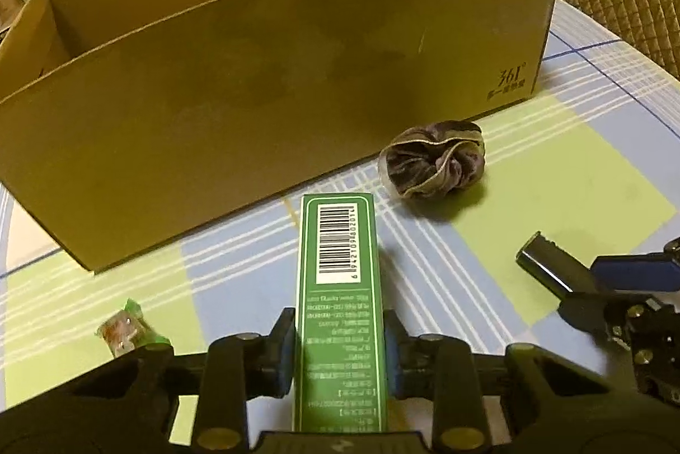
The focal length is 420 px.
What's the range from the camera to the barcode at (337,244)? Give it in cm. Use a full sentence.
Relative to the camera, the barcode at (337,244) sits at a depth of 15 centimeters.
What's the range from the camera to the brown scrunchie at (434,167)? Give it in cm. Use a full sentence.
Relative to the camera, the brown scrunchie at (434,167) sits at a depth of 21 centimeters.
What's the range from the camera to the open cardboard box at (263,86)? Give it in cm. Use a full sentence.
Relative to the camera, the open cardboard box at (263,86) sits at a depth of 19 centimeters.
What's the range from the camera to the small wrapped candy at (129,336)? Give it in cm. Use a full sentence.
Relative to the camera, the small wrapped candy at (129,336) sits at a depth of 19 centimeters.
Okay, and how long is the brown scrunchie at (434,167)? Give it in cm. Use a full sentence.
The real-world length of the brown scrunchie at (434,167) comes to approximately 6 centimeters.
